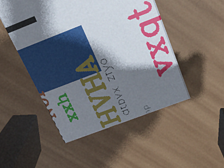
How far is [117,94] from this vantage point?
20.9 cm

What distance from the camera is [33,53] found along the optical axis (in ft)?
0.665

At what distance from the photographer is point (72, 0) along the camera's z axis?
0.193 metres

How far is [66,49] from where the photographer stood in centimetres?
20.1

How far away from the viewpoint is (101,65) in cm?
20.4

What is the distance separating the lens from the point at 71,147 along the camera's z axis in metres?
0.257

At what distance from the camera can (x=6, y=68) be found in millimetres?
240

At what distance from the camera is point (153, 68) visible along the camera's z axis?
0.203 m
